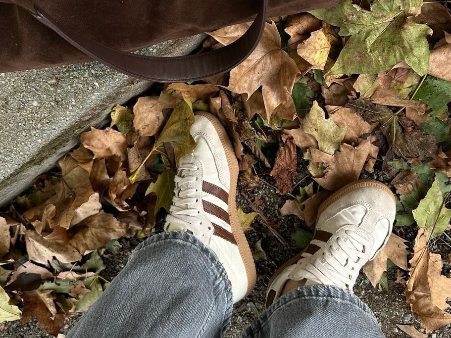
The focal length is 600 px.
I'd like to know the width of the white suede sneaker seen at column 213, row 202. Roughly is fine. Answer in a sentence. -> The width of the white suede sneaker seen at column 213, row 202 is 9 centimetres.
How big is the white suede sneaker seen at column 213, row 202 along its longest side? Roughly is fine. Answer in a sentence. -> Along its longest axis, the white suede sneaker seen at column 213, row 202 measures 26 centimetres.
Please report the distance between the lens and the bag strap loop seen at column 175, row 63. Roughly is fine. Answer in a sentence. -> The camera sees the bag strap loop seen at column 175, row 63 at a depth of 64 centimetres.
